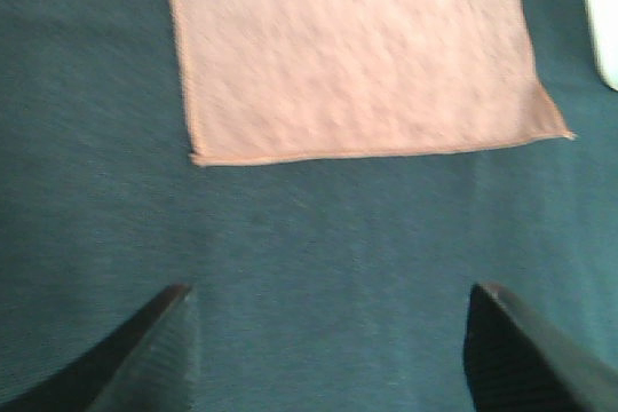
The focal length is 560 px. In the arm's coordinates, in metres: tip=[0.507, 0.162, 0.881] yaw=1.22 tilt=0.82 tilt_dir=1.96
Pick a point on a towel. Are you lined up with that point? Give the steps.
Towel: pixel (346, 36)
Spot straight below the gripper: (93, 292)
Gap right in the image ~ 0.151 m
Gap up in the image ~ 0.161 m
Image right, in the arm's axes = (cos(yaw), sin(yaw)) = (cos(1.22), sin(1.22)) = (0.344, 0.939)
Image up, in the arm's axes = (-sin(yaw), cos(yaw)) = (-0.939, 0.344)
Move = gap right * image right + gap up * image up = 0.151 * (0.344, 0.939) + 0.161 * (-0.939, 0.344) = (-0.099, 0.197) m
New position = tip + move = (0.507, 0.162) + (-0.099, 0.197) = (0.408, 0.359) m
Distance to move = sqrt((-0.099)**2 + 0.197**2) = 0.220 m
Lined up (within 0.02 m)? 0.220 >= 0.02, so no
